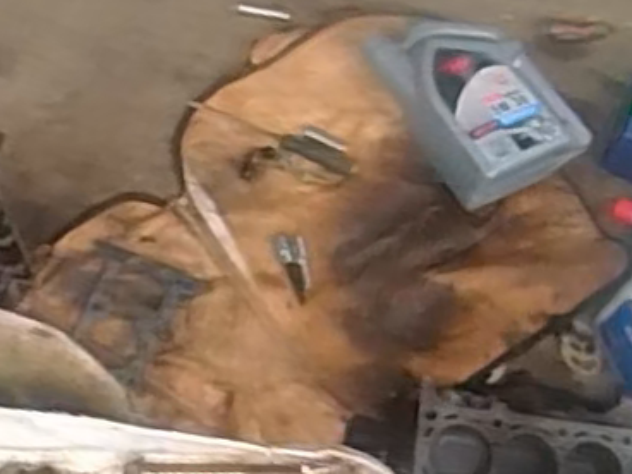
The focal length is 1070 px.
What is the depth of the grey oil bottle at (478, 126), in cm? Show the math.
Endpoints: (416, 20), (518, 190)
Real size ≈ 28.3 cm
Apparent size = √((518 − 416)² + (190 − 20)²) = 198 px
Depth = focal length × real size / apparent size = 1070 × 28.3 / 198 = 152.9 cm
